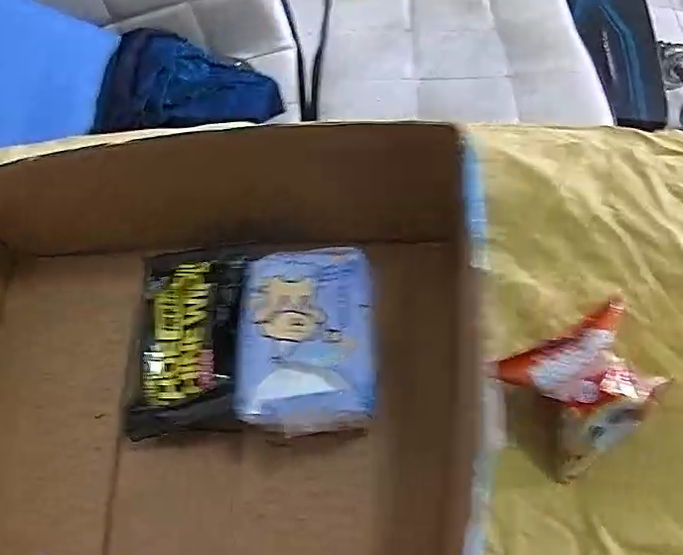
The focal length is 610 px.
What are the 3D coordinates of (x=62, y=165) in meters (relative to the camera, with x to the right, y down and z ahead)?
(-0.155, -0.069, 0.318)

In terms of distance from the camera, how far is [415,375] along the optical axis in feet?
1.09

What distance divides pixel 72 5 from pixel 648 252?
86.1 cm

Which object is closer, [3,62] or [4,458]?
[4,458]

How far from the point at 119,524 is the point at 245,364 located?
126mm

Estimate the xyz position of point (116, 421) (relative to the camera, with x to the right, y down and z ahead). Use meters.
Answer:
(-0.136, 0.084, 0.345)

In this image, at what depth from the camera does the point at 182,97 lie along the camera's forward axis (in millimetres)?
812

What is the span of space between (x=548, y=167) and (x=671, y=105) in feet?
3.60

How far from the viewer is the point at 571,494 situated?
298 millimetres

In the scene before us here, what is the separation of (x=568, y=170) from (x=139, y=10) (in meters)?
0.73

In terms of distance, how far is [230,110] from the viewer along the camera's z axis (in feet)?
2.71

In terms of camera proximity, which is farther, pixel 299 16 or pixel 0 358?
pixel 299 16

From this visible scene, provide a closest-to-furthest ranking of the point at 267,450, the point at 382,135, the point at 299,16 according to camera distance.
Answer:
the point at 382,135
the point at 267,450
the point at 299,16

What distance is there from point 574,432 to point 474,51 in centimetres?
71.8

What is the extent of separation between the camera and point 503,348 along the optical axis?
33.6 cm

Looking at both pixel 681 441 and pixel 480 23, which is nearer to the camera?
pixel 681 441

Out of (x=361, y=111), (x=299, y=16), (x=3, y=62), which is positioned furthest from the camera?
(x=299, y=16)

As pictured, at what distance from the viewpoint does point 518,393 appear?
1.063 ft

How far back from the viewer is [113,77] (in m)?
0.81

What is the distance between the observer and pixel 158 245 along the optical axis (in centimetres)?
38.7

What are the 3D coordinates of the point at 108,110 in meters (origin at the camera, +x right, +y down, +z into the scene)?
(-0.322, -0.247, 0.805)

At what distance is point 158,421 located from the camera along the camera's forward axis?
0.33 meters

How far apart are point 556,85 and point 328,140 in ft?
2.08
